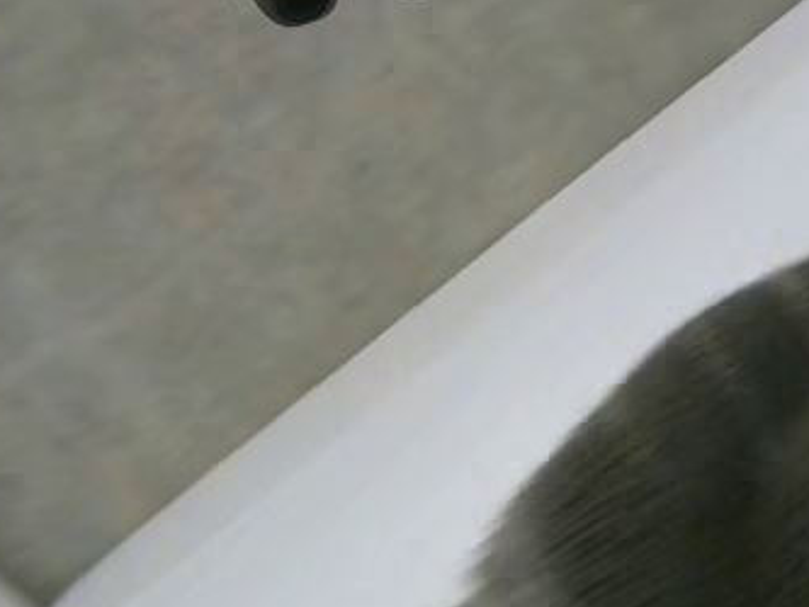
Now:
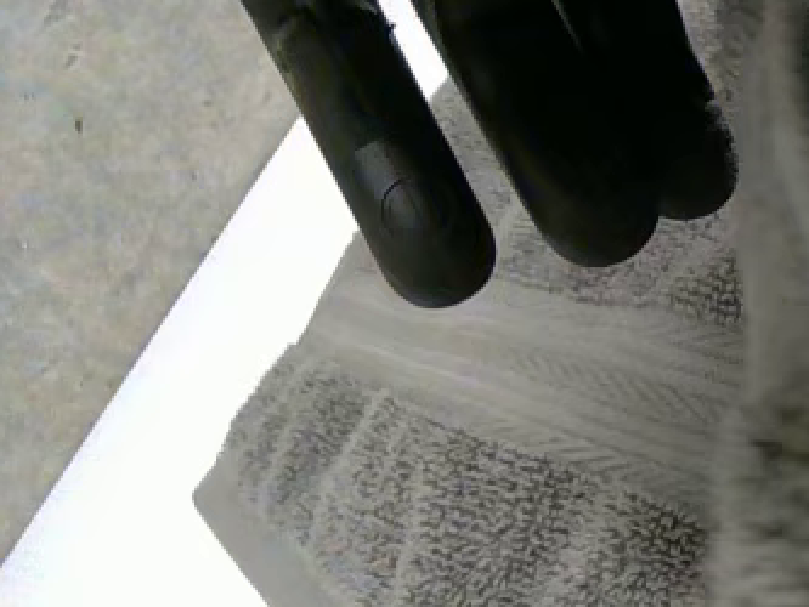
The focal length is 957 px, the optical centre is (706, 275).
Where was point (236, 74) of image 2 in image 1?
[499, 161]
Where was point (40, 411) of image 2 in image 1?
[248, 386]
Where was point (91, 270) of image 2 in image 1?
[327, 287]
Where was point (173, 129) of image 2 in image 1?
[432, 192]
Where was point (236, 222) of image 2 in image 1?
[452, 284]
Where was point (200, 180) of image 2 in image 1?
[438, 240]
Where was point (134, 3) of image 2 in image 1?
[441, 83]
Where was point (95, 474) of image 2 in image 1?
[261, 460]
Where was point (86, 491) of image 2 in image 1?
[248, 471]
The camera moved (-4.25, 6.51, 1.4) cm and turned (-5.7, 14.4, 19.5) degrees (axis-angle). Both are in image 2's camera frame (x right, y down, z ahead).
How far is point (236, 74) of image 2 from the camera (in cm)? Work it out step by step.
In image 1: (499, 161)
Lens distortion: small
Corrected for the turn = (499, 161) rotated by (5.7, -14.4, -19.5) degrees = (179, 177)
Shift in y = 177 - 74 = 103 px
Pixels from centre = 177 - 275 = -98 px
Depth = (focal length * move down - pixels from centre * move ahead) / shift = (957 * 6.51 - (-98) * 1.4) / 103 = (6230.07 - (-137.2)) / 103 = 6367.27 / 103 = 61.8 cm
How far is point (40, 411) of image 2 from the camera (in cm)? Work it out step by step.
In image 1: (248, 386)
Lens distortion: too large to triangulate
Depth ~ 56.7 cm
